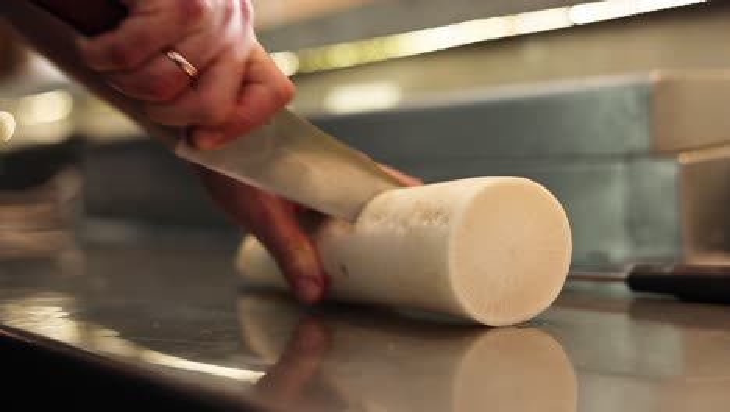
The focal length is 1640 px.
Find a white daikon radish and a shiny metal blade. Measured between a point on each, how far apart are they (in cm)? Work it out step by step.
White daikon radish: pixel (443, 250), depth ≈ 87.2 cm
Shiny metal blade: pixel (298, 166), depth ≈ 96.0 cm
Offset in the image plane ≈ 9.3 cm
Depth offset = 96.0 − 87.2 = 8.8 cm
Total distance = √(offset in the image plane² + depth offset²) = √(9.3² + 8.8²) = 12.8 cm
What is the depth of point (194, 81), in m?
0.900
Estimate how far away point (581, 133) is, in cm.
116.7
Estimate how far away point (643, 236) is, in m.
1.119
